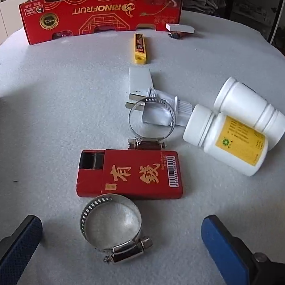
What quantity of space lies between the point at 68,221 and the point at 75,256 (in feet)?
0.077

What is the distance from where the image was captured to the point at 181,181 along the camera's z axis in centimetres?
12.0

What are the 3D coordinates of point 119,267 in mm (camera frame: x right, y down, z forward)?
(-11, 71, 91)

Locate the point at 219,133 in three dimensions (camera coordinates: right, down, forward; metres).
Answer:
(0.053, -0.007, 0.122)

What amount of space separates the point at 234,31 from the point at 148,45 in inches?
13.33

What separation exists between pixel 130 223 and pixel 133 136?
0.230ft

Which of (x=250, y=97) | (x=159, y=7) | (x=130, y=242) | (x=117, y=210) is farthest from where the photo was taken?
(x=159, y=7)

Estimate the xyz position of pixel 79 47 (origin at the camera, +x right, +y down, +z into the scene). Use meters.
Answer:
(-0.092, -0.150, 0.258)

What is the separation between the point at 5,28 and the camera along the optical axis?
2.772 feet

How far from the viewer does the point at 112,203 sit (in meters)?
0.116

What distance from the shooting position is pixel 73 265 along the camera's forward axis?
88 millimetres

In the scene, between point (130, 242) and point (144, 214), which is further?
point (144, 214)

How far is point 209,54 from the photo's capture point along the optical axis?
27.8 cm

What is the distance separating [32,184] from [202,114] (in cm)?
13.2

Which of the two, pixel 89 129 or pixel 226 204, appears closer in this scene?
pixel 226 204

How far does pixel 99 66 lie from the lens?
0.220m

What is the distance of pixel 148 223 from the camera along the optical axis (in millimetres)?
110

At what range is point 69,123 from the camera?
6.13 inches

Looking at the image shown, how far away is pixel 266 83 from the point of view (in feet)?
0.829

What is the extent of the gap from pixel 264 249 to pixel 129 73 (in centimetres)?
20.5

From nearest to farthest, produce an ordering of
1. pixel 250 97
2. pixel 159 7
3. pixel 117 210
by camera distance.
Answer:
pixel 117 210
pixel 250 97
pixel 159 7

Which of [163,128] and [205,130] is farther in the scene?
[163,128]

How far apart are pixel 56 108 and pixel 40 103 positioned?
22mm
